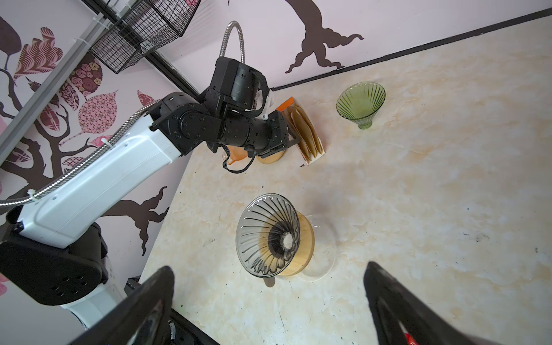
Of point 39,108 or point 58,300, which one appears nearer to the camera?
point 58,300

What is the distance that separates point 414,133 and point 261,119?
0.320 m

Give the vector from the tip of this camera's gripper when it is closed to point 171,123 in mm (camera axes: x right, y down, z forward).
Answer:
(-123, -99, 154)

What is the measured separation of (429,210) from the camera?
335mm

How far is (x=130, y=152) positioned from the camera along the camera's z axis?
240mm

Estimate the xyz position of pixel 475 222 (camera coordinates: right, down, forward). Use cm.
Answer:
(32.2, 8.5, 30.0)

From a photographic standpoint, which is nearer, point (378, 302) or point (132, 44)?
point (378, 302)

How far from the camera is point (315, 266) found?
1.289ft

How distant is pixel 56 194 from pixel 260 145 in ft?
0.925

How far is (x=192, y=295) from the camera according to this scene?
52.1 cm

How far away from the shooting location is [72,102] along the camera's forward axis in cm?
58.7

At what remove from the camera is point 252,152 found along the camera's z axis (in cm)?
40.2

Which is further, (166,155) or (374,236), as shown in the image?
(374,236)

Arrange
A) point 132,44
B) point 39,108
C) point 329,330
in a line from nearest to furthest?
point 329,330
point 39,108
point 132,44

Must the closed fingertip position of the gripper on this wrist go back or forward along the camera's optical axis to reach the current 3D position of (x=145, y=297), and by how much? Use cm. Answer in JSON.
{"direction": "back", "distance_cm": 2.0}

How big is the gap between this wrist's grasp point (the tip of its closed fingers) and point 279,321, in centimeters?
37.9

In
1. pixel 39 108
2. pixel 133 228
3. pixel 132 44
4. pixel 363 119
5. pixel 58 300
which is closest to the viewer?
pixel 58 300

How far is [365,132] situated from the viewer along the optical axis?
0.460m

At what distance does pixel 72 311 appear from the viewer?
27.5 centimetres

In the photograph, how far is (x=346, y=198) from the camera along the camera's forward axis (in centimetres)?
41.8

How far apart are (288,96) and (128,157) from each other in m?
0.529

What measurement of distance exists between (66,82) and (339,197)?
2.722ft

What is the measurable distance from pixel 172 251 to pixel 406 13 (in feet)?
2.976

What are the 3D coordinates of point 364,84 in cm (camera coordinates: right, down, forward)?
(21.4, -16.4, 42.8)

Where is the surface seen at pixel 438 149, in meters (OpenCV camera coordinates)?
(0.324, -0.024, 0.367)

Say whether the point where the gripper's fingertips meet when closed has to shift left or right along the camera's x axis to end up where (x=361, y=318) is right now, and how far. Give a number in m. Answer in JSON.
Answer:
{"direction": "right", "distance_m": 0.157}

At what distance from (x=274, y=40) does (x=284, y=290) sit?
2.128 feet
